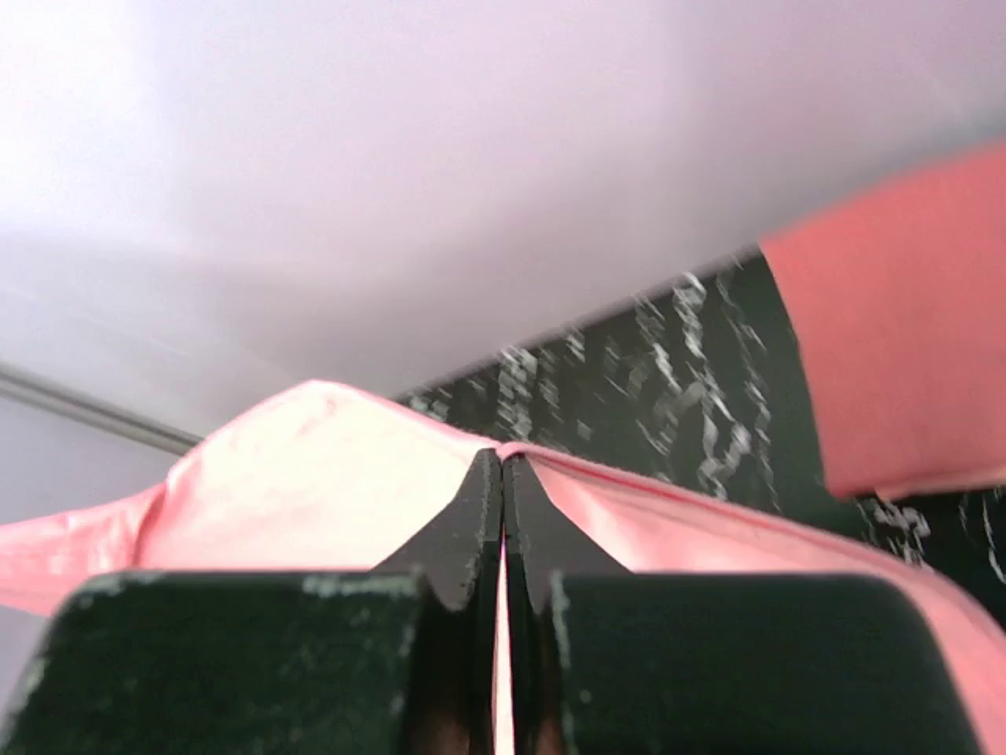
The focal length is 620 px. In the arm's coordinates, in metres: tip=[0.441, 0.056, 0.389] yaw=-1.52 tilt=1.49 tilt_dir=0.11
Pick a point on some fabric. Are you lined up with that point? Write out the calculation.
Fabric: at (892, 279)
Spot straight below the gripper: (865, 670)
Error right in the picture ≈ 0.103 m
Error up in the picture ≈ 0.215 m
Picture right, in the arm's axes = (cos(yaw), sin(yaw)) = (cos(-1.52), sin(-1.52)) = (0.051, -0.999)
Picture up, in the arm's axes = (-sin(yaw), cos(yaw)) = (0.999, 0.051)
Move = error right × picture right + error up × picture up = 0.103 × (0.051, -0.999) + 0.215 × (0.999, 0.051) = (0.220, -0.092) m
New position = tip + move = (0.441, 0.056) + (0.220, -0.092) = (0.661, -0.036) m
Distance to move = √(0.220² + (-0.092)²) = 0.238 m
Lined up (within 0.02 m)? 0.238 ≥ 0.02, so no
